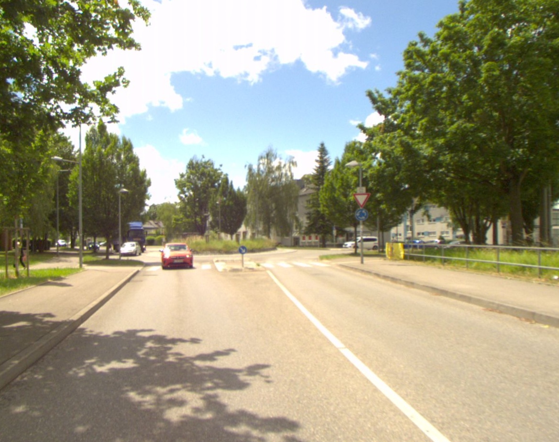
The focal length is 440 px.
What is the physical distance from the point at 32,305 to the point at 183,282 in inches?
288

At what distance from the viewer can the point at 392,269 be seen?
64.4 feet

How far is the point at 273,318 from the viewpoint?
9044 millimetres

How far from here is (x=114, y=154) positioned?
29.9 m

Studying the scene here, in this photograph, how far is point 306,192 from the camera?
268ft

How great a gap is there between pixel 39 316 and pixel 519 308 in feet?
30.9

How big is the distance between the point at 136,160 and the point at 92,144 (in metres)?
3.37

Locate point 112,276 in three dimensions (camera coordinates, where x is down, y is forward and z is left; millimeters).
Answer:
(2344, 17437, 7188)

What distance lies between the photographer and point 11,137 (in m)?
6.64

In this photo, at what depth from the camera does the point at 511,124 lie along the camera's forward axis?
79.5ft

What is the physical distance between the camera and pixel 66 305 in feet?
30.8

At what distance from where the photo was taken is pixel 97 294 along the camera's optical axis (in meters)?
11.5

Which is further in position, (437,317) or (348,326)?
(437,317)

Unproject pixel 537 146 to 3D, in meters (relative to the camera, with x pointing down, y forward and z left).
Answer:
(-3.52, 24.47, -11.98)

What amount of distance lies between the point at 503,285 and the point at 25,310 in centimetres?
1251

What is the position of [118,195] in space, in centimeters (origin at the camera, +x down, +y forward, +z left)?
(-179, 2920, 1154)

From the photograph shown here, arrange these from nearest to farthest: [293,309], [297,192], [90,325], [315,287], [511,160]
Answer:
[90,325] → [293,309] → [315,287] → [511,160] → [297,192]

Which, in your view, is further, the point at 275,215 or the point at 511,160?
the point at 275,215

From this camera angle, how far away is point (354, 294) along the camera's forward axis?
12.7 m

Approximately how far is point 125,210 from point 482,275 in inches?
951

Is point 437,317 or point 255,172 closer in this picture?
point 437,317

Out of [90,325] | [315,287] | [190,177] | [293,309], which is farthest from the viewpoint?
[190,177]

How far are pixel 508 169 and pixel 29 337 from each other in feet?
78.5
